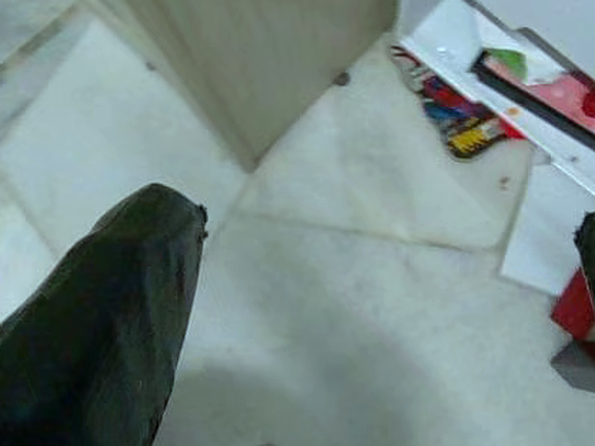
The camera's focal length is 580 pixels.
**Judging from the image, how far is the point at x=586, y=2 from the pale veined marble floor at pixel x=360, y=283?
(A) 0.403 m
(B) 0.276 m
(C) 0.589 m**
A

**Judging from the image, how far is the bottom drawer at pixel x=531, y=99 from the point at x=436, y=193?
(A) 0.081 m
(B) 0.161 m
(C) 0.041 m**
B

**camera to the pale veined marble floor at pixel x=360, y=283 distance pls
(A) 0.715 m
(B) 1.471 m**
A

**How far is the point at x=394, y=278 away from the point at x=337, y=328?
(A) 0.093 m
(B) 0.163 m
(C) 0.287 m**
A

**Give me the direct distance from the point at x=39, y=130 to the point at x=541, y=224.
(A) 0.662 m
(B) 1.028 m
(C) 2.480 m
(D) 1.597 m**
A

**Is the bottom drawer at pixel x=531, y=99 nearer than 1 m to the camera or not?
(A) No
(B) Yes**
B

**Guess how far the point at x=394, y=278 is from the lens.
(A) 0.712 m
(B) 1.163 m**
A

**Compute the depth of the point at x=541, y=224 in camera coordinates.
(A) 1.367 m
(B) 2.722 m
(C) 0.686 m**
C

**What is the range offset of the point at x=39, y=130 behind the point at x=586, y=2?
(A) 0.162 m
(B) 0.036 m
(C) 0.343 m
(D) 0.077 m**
C

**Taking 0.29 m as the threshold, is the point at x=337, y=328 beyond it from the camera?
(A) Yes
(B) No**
A

